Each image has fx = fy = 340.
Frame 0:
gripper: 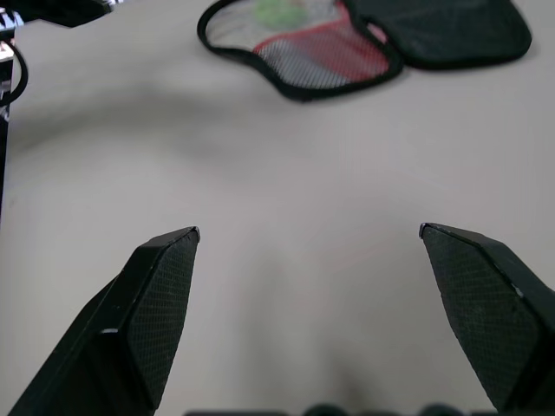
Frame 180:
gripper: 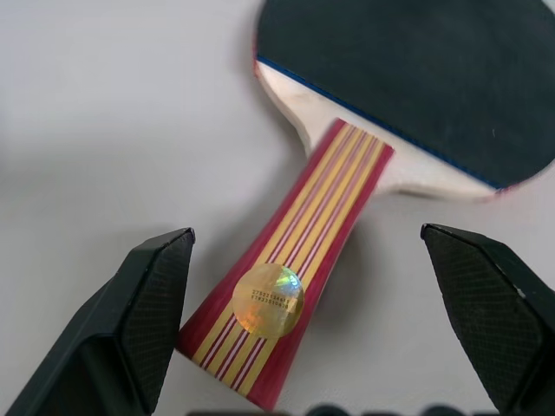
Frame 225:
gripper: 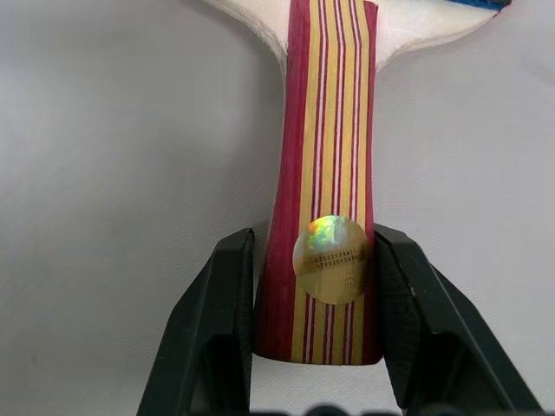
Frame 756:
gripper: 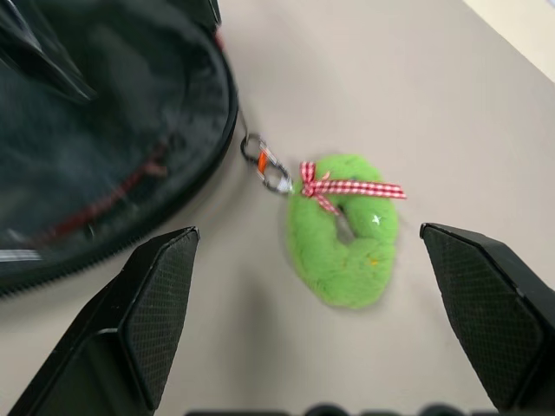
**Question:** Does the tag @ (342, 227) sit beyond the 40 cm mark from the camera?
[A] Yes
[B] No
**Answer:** [B] No

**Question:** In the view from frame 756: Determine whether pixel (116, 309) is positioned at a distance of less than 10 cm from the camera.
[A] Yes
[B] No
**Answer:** [A] Yes

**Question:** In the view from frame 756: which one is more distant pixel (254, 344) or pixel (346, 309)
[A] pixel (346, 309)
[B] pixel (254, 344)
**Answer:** [A] pixel (346, 309)

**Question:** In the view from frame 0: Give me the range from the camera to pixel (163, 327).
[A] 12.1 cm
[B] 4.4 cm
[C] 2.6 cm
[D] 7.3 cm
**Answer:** [D] 7.3 cm

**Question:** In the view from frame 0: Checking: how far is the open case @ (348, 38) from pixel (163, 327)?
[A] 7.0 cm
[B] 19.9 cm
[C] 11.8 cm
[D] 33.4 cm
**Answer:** [D] 33.4 cm

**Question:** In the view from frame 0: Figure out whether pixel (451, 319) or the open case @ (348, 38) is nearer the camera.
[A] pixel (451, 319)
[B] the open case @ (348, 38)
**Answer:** [A] pixel (451, 319)

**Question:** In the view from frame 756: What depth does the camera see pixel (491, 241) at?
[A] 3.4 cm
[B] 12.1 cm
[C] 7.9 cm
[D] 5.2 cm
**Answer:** [C] 7.9 cm

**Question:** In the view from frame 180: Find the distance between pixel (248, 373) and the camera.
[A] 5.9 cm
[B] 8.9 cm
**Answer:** [B] 8.9 cm

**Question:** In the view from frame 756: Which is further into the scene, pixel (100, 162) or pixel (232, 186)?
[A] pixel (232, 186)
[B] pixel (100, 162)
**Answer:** [A] pixel (232, 186)

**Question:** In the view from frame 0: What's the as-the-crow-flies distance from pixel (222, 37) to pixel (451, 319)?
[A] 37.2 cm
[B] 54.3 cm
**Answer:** [A] 37.2 cm

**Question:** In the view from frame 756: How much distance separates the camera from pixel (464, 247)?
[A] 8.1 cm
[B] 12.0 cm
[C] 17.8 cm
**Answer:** [A] 8.1 cm

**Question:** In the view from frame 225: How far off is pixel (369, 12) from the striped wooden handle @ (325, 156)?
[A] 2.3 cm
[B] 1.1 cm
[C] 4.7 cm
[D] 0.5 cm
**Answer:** [C] 4.7 cm

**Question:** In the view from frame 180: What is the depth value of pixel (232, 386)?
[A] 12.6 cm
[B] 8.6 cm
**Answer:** [B] 8.6 cm

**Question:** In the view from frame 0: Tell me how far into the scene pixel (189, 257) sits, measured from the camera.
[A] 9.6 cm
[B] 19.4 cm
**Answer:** [A] 9.6 cm

